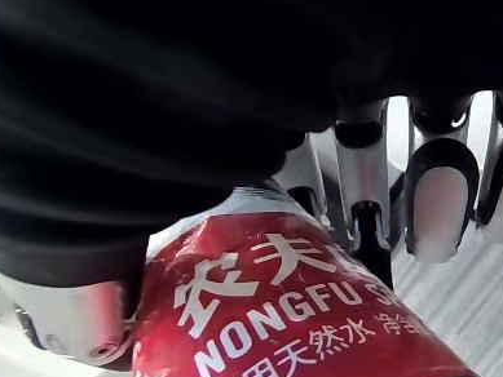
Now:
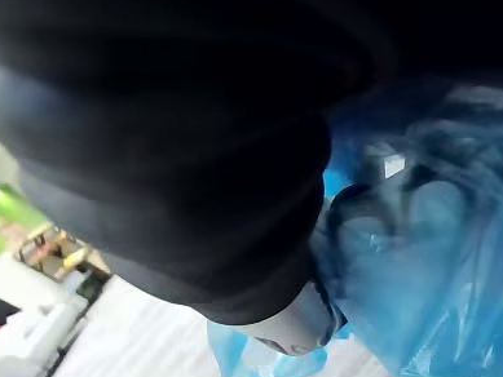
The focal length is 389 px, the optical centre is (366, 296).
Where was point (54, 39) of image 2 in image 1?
on the gripper
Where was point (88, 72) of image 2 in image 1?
on the gripper
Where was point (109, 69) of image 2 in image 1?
on the gripper
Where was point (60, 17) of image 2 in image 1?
on the gripper
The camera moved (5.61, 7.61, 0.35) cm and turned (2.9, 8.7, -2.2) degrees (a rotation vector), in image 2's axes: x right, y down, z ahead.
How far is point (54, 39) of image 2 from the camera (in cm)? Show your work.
Match in image 1: it moves with the camera, so can't triangulate
Estimated depth ≈ 8.6 cm
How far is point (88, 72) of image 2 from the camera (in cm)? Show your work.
Match in image 1: it moves with the camera, so can't triangulate
Estimated depth ≈ 9.2 cm
